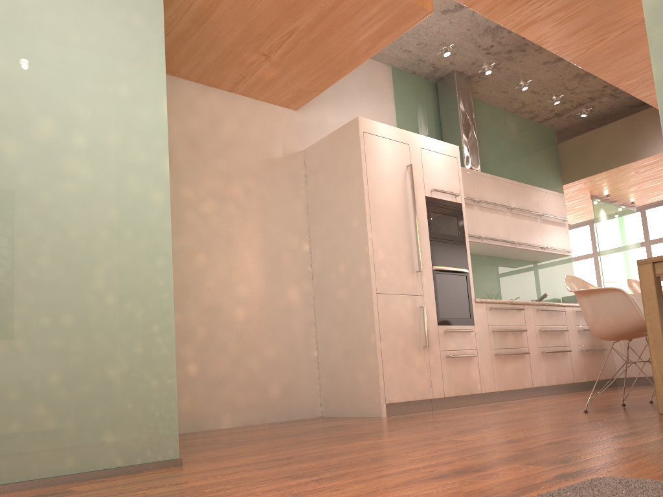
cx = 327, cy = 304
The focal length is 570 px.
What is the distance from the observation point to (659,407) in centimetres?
294

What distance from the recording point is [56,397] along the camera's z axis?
2.02 meters

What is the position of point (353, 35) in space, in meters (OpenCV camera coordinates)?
(0.18, -1.84, 3.93)

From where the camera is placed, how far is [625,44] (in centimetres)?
458

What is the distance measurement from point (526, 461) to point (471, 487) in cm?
43

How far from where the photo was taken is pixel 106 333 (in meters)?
2.16

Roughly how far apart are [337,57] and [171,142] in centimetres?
136

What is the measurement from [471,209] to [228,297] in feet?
8.82

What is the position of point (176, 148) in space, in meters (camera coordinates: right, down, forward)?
(-1.11, -1.14, 4.20)

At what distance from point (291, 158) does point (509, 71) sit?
2.83 metres

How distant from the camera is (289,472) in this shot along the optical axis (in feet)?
6.18

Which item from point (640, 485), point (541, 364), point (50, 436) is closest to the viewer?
point (640, 485)

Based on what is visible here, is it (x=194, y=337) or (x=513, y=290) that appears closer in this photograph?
(x=194, y=337)

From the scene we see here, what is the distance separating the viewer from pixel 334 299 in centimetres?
455

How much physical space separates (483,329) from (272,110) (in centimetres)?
259

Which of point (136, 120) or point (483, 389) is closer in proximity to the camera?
point (136, 120)

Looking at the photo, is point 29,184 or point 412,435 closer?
point 29,184

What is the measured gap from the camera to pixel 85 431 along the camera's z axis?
2063 mm

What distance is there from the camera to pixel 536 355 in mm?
5362

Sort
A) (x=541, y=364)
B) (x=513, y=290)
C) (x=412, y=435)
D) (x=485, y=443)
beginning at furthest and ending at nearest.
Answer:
(x=513, y=290) → (x=541, y=364) → (x=412, y=435) → (x=485, y=443)

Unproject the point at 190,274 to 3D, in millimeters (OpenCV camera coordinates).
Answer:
(-990, -216, 4119)

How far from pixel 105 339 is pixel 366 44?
9.64ft

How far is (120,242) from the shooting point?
7.36ft
